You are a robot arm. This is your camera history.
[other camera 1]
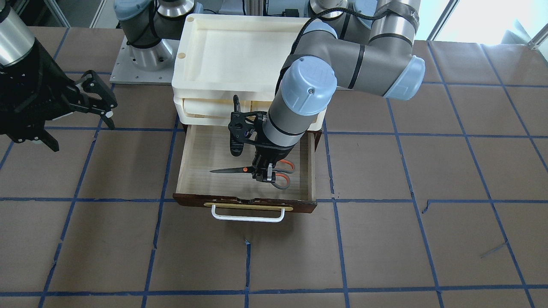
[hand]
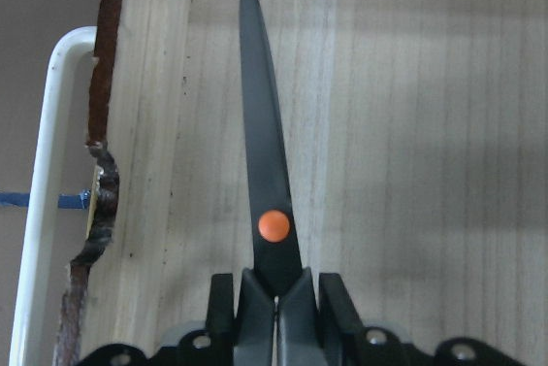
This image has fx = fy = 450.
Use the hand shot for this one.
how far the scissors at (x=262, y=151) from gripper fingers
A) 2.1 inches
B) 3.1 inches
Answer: A) 2.1 inches
